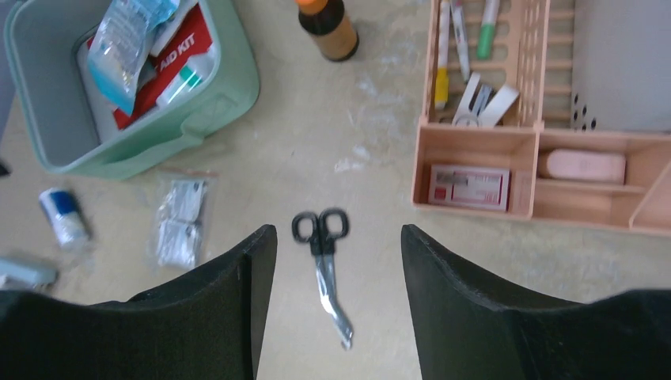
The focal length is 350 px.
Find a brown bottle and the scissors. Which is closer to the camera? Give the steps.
Brown bottle: pixel (322, 15), depth ≈ 30.2 cm
Scissors: pixel (322, 237), depth ≈ 36.5 cm
Depths: 30.2 < 36.5
Closer: brown bottle
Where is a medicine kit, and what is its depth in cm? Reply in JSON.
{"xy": [555, 144], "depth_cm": 26.1}
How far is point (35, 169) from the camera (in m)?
0.495
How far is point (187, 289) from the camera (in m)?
0.078
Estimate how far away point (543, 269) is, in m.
0.311
